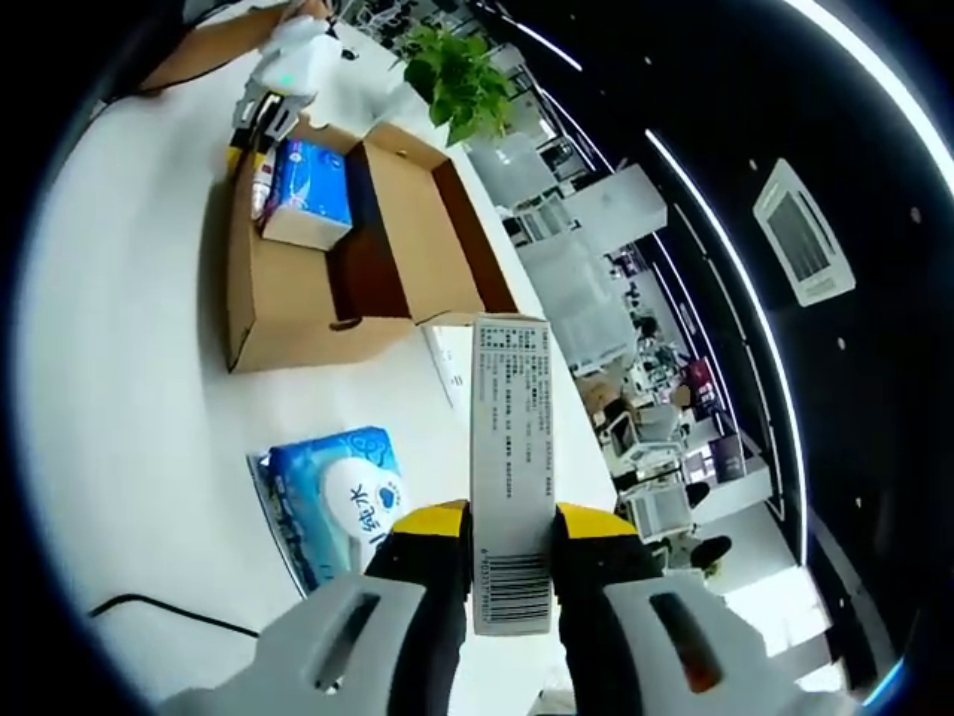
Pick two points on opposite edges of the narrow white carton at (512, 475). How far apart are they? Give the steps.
True size ≈ 2.6 cm
Opposite edges: (471, 475), (552, 475)
Size in pixels = 552 − 471 = 81 px
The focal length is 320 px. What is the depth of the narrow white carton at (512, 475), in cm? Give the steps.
Depth = focal length × true size / size in pixels = 320 × 2.6 / 81 = 10.3 cm
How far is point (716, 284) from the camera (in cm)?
388.2
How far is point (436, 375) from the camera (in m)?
0.425
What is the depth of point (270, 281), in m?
0.249
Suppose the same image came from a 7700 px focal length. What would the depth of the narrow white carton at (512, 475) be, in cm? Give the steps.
Depth = focal length × true size / size in pixels = 7700 × 2.6 / 81 = 247.2 cm
